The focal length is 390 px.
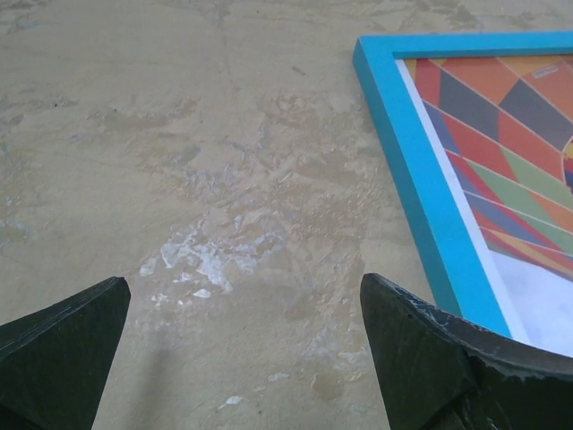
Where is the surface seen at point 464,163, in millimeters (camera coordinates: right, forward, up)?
(109, 242, 32)

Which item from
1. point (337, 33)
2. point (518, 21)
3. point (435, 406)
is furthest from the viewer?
point (518, 21)

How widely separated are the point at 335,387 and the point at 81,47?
29.8 centimetres

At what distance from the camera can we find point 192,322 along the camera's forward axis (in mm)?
184

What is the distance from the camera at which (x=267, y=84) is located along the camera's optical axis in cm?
28.1

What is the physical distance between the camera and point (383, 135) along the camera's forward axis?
255 millimetres

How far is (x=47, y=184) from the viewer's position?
21.9 cm

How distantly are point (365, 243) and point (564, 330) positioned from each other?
0.334 feet

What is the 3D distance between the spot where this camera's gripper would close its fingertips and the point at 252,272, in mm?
55

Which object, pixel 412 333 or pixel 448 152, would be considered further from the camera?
pixel 448 152

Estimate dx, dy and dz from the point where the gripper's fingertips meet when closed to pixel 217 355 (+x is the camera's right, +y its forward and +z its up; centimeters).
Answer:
(-1.6, 3.0, -3.9)

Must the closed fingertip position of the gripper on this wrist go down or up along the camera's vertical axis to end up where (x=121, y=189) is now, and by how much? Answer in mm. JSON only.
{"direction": "up", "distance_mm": 42}

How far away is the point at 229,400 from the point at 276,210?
10.4cm

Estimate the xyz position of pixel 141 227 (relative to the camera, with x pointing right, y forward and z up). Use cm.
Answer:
(-8.1, 21.0, -0.7)

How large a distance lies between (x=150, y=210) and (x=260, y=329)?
3.64 inches

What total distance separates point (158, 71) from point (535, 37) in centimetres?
29.3

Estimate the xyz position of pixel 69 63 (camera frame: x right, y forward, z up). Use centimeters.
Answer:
(-16.3, 27.7, 11.4)

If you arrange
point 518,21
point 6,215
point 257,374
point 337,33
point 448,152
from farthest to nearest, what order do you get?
1. point 518,21
2. point 337,33
3. point 448,152
4. point 6,215
5. point 257,374

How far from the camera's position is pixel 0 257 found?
0.632 feet

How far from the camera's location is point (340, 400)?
0.565 feet

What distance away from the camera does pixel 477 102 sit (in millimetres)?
275

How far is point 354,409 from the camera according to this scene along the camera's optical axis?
6.72 inches

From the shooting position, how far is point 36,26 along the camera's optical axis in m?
0.298

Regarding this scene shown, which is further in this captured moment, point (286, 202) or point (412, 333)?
point (286, 202)

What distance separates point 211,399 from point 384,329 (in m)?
0.089

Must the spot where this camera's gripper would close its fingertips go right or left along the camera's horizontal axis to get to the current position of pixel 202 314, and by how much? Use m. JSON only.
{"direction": "left", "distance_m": 0.025}
